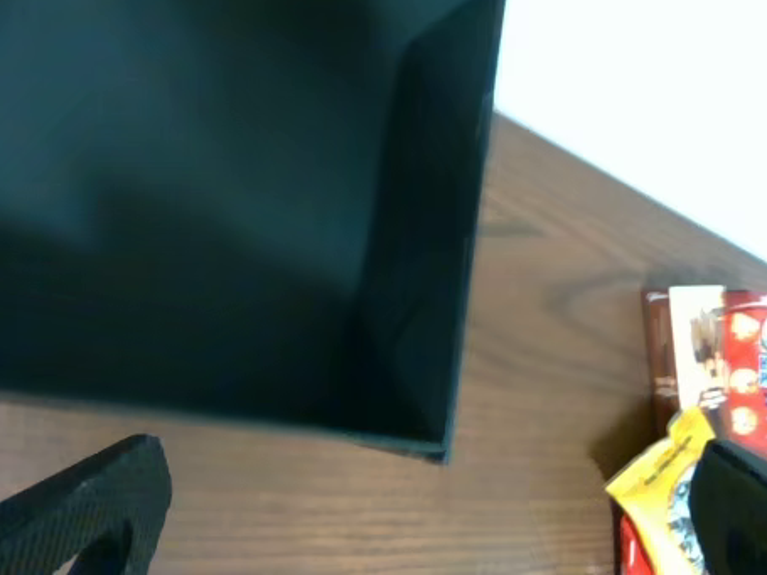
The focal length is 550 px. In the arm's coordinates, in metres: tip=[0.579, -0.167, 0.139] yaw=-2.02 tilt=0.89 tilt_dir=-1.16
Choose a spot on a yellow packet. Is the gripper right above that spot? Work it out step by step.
Yellow packet: at (648, 488)
Spot straight below the gripper: (181, 410)
Offset right in the image ≈ 0.259 m
Offset up in the image ≈ -0.053 m
Image right, in the arm's axes = (cos(yaw), sin(yaw)) = (cos(-2.02), sin(-2.02)) = (-0.434, -0.901)
Image up, in the arm's axes = (-sin(yaw), cos(yaw)) = (0.901, -0.434)
Move = offset right × image right + offset up × image up = 0.259 × (-0.434, -0.901) + (-0.053) × (0.901, -0.434) = (-0.160, -0.210) m
Target = tip + move = (0.579, -0.167) + (-0.160, -0.210) = (0.419, -0.377) m
Distance to move = √((-0.160)² + (-0.210)²) = 0.264 m
Lined up (within 0.02 m)? 0.264 ≥ 0.02, so no
